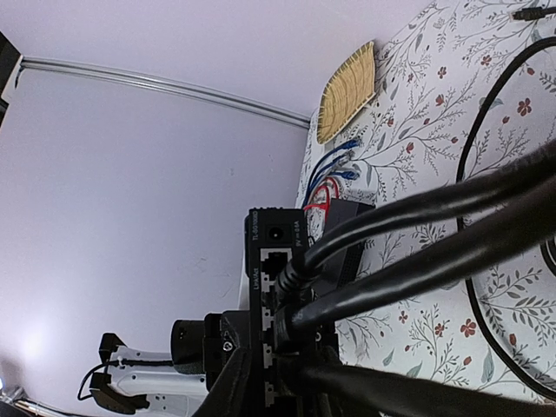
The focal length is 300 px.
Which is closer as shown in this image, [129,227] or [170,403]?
[170,403]

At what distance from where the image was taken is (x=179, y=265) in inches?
29.00

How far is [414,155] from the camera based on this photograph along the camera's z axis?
343 mm

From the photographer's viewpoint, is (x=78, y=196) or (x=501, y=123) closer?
(x=501, y=123)

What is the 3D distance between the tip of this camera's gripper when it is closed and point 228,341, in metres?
0.110

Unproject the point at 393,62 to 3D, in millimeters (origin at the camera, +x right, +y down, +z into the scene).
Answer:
(189, -241, 429)

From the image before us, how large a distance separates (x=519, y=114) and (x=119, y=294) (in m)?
0.862

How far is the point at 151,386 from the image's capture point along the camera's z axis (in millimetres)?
298

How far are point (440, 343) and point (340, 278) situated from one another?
0.630 feet

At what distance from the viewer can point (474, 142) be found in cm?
24.7

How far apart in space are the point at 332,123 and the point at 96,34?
1.991 feet

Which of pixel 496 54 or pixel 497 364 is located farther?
pixel 496 54

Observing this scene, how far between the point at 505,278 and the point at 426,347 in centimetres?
10.9

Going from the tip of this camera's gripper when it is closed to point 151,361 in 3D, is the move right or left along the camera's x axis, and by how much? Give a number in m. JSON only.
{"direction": "left", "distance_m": 0.161}

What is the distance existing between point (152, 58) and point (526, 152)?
77.5cm

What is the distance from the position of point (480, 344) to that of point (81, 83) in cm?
102.1

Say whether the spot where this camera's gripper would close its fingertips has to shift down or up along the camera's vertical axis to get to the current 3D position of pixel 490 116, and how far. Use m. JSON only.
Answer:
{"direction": "up", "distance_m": 0.140}

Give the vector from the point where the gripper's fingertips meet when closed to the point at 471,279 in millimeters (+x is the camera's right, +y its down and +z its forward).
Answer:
(165, 11, 122)

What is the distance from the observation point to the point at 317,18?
0.443 meters

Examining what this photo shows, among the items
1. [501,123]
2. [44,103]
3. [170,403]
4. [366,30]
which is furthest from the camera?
[44,103]

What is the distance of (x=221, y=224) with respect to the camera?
2.548 feet

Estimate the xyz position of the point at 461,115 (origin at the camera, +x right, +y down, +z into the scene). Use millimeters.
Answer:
(197, -98, 269)

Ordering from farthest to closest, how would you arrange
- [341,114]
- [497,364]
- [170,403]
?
[341,114], [170,403], [497,364]

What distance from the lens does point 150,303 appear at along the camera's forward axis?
705mm

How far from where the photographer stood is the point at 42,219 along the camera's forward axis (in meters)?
0.631

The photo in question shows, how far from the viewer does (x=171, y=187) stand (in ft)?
2.452

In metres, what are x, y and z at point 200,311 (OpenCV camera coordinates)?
(-0.213, 0.280, 0.740)
